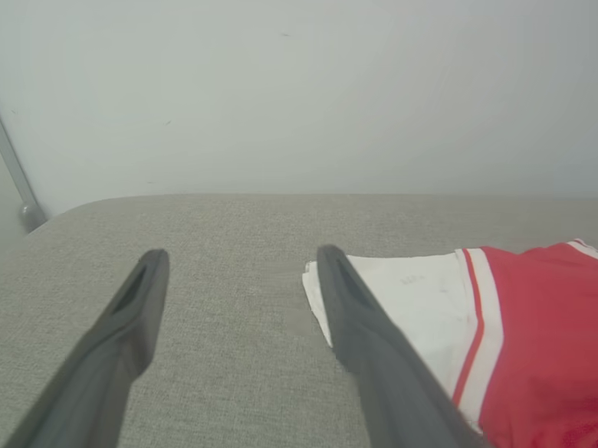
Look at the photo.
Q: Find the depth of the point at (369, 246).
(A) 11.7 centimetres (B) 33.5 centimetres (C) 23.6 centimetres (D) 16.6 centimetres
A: B
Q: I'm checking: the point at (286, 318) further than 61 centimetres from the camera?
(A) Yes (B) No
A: B
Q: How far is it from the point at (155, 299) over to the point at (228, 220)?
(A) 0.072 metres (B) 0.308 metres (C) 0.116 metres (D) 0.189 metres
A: B
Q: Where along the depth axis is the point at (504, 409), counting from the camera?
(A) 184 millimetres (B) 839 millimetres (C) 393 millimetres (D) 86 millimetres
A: A
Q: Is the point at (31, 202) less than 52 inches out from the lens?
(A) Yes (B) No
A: A
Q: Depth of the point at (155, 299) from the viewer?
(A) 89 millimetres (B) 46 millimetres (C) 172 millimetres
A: A
